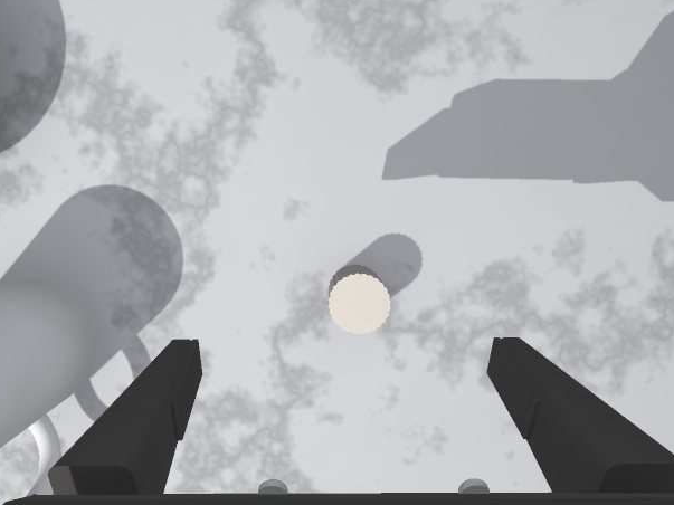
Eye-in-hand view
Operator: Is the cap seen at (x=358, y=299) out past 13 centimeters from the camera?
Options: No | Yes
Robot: Yes
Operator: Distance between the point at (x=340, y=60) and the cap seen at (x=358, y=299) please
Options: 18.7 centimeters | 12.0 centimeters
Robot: 12.0 centimeters
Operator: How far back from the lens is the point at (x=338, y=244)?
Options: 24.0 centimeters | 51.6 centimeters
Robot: 24.0 centimeters
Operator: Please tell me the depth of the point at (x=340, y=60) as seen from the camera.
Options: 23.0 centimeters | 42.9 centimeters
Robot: 23.0 centimeters
